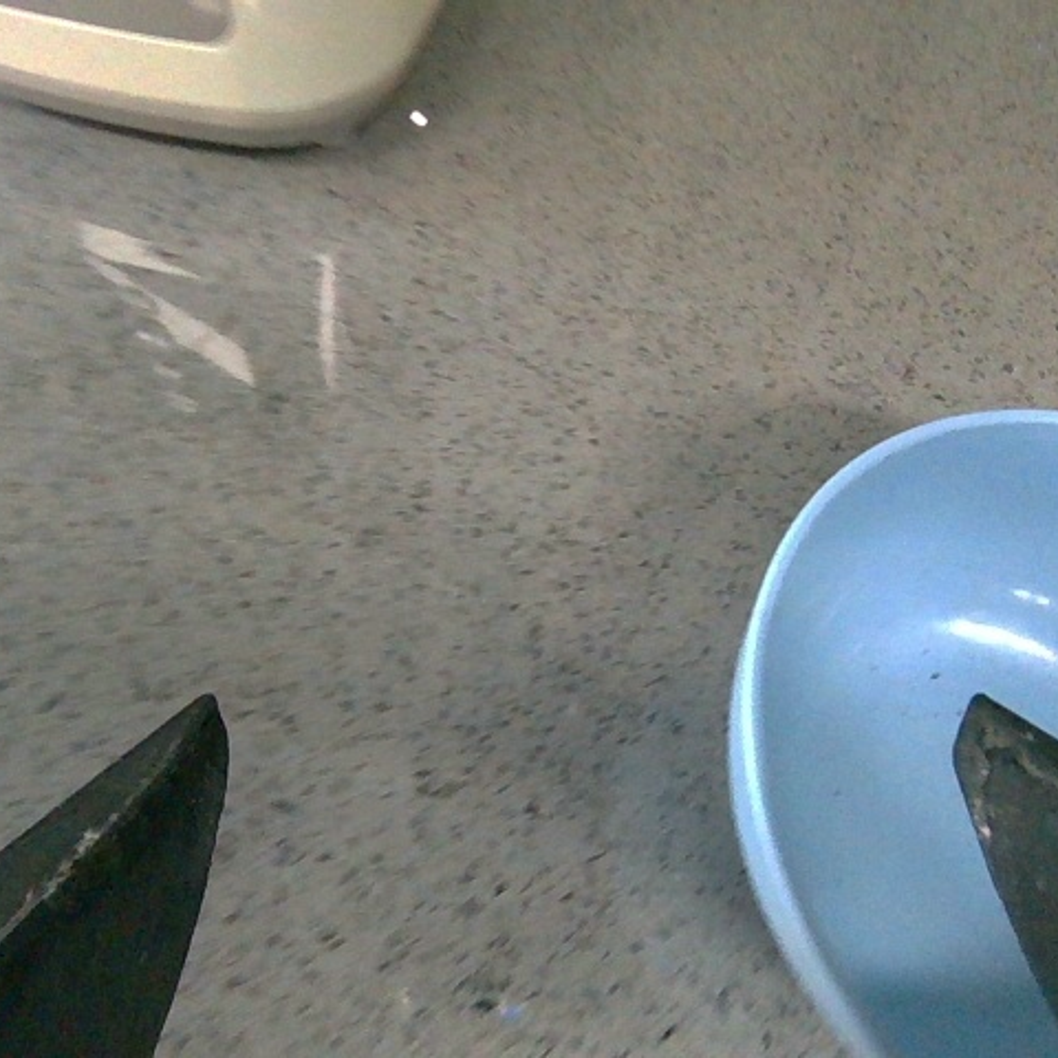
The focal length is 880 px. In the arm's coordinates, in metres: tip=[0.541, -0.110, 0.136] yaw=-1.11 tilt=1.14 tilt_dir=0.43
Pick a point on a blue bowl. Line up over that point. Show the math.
Blue bowl: pixel (1012, 556)
Going straight down, the gripper lands at: (506, 896)
Gap right in the image ≈ 0.104 m
Gap up in the image ≈ 0.062 m
Image right, in the arm's axes = (cos(yaw), sin(yaw)) = (cos(-1.11), sin(-1.11)) = (0.445, -0.896)
Image up, in the arm's axes = (-sin(yaw), cos(yaw)) = (0.896, 0.445)
Move = gap right * image right + gap up * image up = 0.104 * (0.445, -0.896) + 0.062 * (0.896, 0.445) = (0.102, -0.066) m
Goal = tip + move = (0.541, -0.110) + (0.102, -0.066) = (0.643, -0.176) m
Distance to move = sqrt(0.102^2 + (-0.066)^2) = 0.121 m
Already lined up (within 0.02 m)? 0.121 >= 0.02, so no
